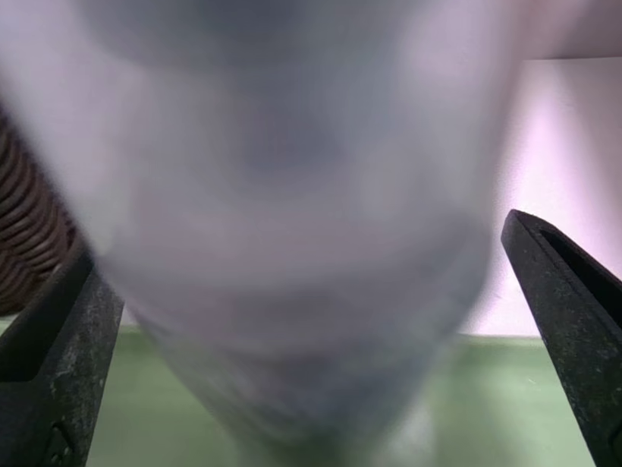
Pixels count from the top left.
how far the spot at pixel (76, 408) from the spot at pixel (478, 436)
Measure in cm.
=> 11.0
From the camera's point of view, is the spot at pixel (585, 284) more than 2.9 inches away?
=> yes
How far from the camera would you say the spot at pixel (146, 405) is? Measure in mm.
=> 153
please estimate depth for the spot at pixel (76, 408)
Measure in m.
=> 0.080
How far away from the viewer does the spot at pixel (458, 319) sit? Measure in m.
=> 0.160
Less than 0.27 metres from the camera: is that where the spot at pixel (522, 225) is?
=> yes
